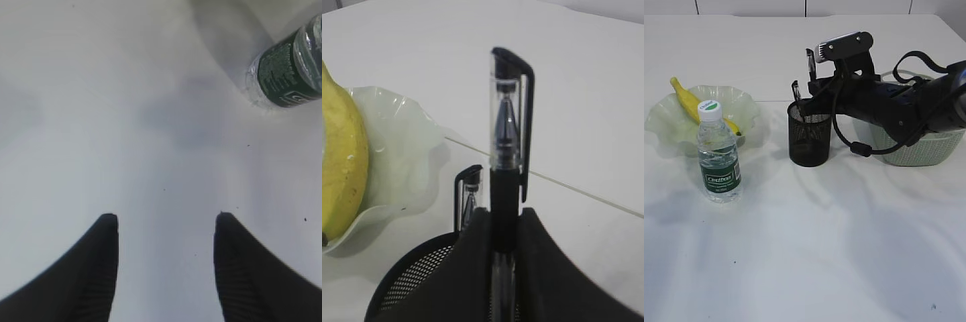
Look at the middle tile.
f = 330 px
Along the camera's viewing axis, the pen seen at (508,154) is 0.104 m out.
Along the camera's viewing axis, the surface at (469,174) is 0.151 m out.
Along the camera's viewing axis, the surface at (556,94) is 0.476 m out.
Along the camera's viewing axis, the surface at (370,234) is 0.295 m out.
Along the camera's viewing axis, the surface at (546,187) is 0.331 m out.
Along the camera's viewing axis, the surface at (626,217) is 0.299 m out.
